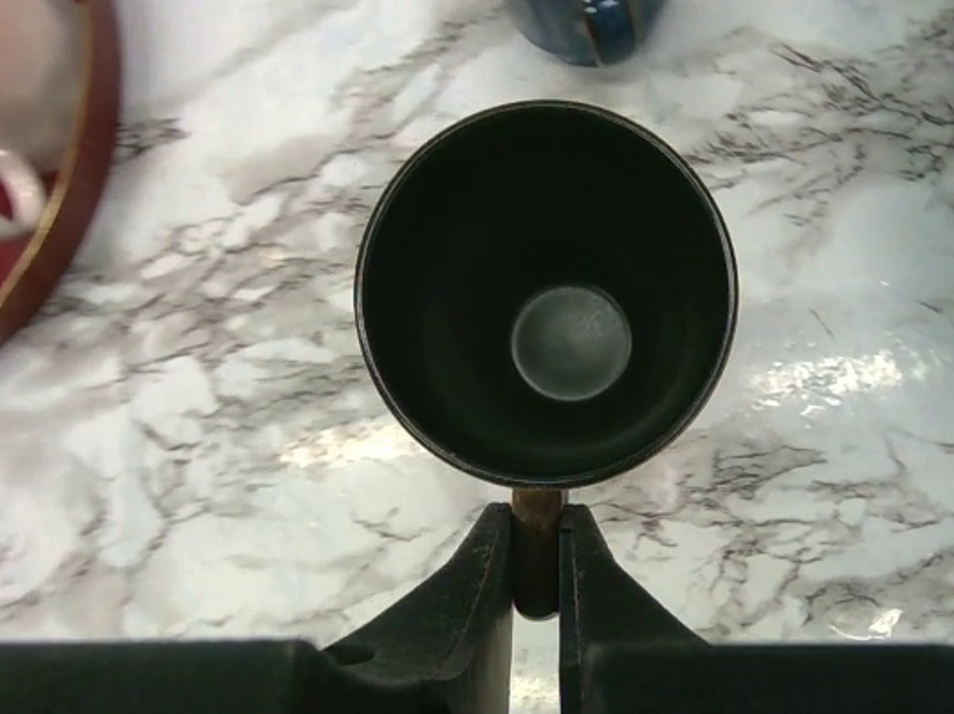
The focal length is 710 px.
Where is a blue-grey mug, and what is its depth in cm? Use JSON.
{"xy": [606, 22], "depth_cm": 20.9}
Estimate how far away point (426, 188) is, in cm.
13.0
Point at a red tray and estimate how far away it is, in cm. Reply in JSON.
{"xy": [26, 269], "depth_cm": 30.0}
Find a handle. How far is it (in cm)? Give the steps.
Location: (20, 183)
Edge pixels: (17, 155), (17, 237)
Apparent size = 237 - 155 = 82 px
True size ~ 3.5 cm
Distance = focal length * true size / apparent size = 710 * 3.5 / 82 = 30.3 cm
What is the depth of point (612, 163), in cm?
13.4
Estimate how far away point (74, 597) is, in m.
0.319
